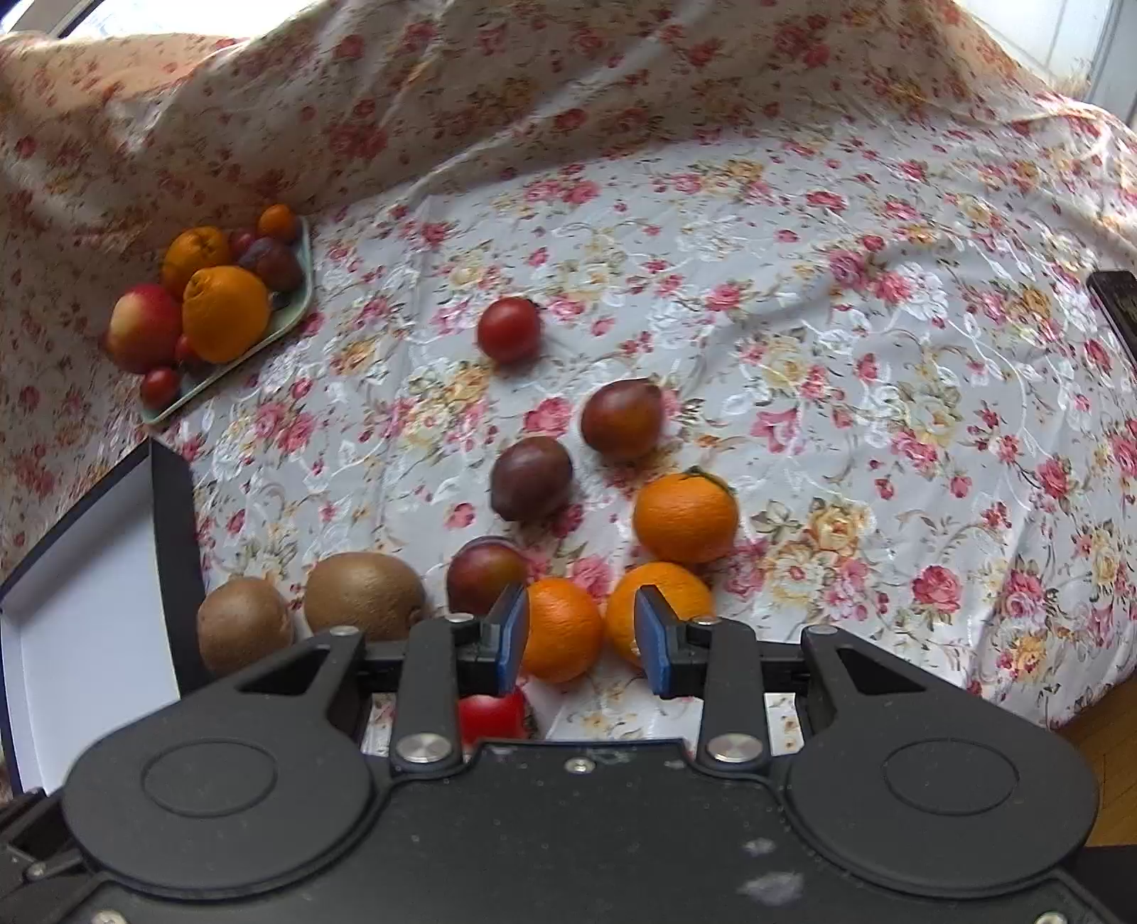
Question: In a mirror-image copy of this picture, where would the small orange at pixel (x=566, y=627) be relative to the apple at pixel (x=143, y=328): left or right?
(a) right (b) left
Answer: b

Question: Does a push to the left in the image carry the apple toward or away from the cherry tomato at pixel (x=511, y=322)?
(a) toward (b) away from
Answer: b

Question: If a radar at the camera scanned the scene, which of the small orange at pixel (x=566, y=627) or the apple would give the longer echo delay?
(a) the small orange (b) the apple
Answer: b

